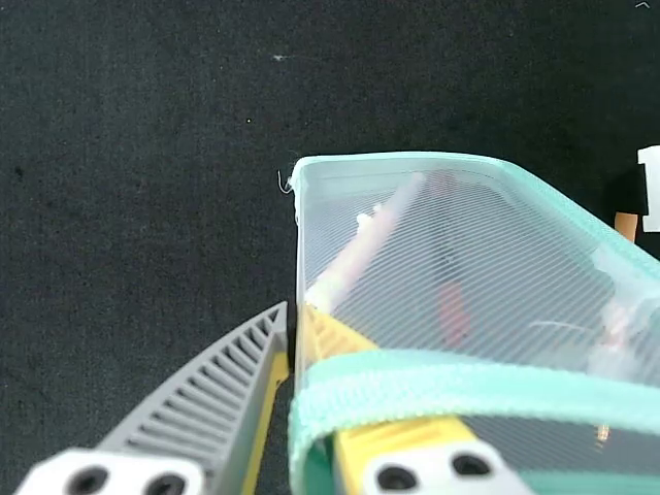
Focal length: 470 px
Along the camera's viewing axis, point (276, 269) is 27 centimeters out.
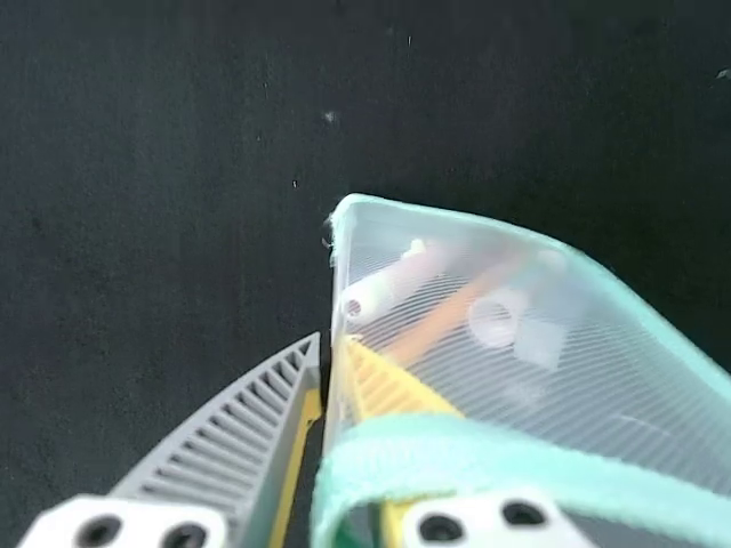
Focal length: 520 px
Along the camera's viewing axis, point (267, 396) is 11 centimeters out.
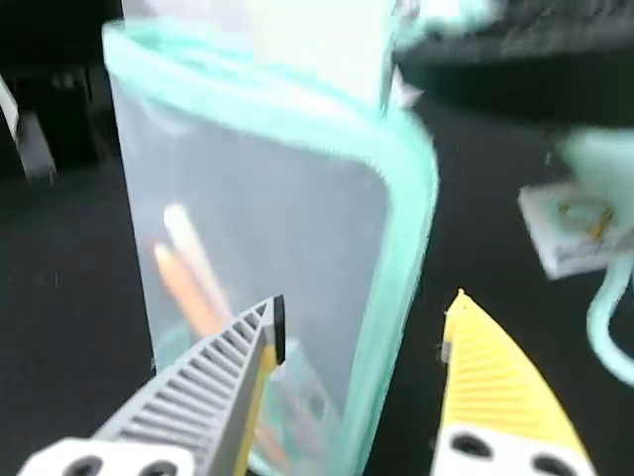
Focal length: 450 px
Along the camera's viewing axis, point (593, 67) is 8 centimeters out.
